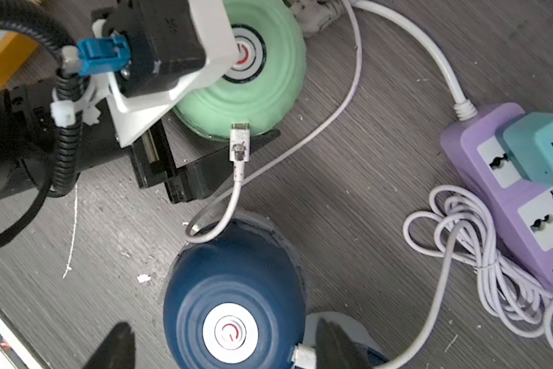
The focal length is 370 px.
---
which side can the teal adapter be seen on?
Right

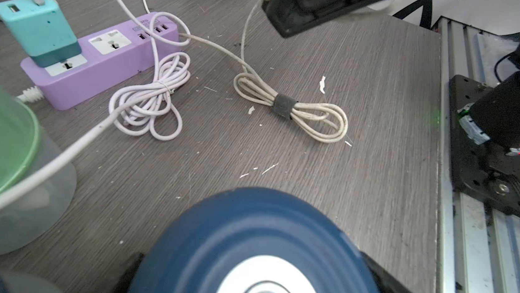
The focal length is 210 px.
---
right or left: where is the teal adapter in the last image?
Left

